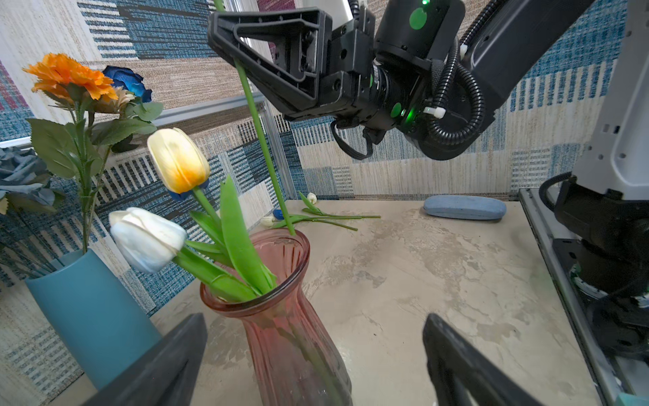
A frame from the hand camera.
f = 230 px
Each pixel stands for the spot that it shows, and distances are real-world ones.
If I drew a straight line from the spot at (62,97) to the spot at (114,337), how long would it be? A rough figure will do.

~323 millimetres

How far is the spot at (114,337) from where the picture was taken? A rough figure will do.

~347 millimetres

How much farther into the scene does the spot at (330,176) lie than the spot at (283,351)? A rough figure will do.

~652 millimetres

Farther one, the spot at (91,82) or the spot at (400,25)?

the spot at (91,82)

